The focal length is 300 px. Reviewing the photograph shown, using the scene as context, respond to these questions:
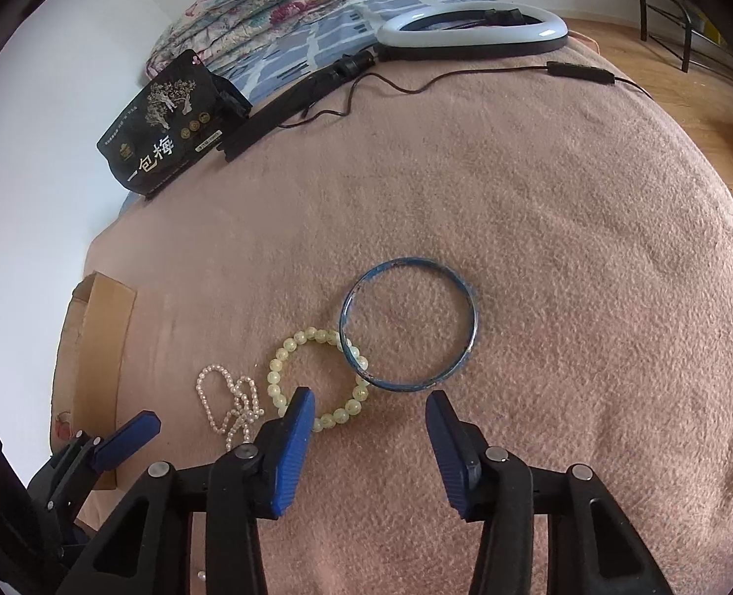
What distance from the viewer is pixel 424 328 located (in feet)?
0.484

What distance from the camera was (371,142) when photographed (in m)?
0.222

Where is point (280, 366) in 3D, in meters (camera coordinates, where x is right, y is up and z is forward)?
(-0.050, -0.040, 0.169)

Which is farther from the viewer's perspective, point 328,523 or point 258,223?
point 258,223

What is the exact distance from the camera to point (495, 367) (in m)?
0.127

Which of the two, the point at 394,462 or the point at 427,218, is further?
the point at 427,218

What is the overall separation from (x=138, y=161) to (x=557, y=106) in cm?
53.2

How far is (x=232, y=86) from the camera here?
0.320 m

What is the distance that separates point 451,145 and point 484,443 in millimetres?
191

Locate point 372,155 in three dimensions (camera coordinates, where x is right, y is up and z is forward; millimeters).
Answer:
(5, 109, 214)

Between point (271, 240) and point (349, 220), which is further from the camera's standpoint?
point (271, 240)

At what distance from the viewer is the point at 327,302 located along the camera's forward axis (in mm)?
176

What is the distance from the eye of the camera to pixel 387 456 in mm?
129

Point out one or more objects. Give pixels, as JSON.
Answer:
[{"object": "necklace", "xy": [229, 407]}, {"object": "bangle", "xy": [409, 325]}, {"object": "bead bracelet", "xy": [313, 382]}]

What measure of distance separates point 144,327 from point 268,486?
29.3cm

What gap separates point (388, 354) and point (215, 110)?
38.2 centimetres

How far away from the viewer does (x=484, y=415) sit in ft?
0.396

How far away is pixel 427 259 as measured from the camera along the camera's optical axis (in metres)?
0.159
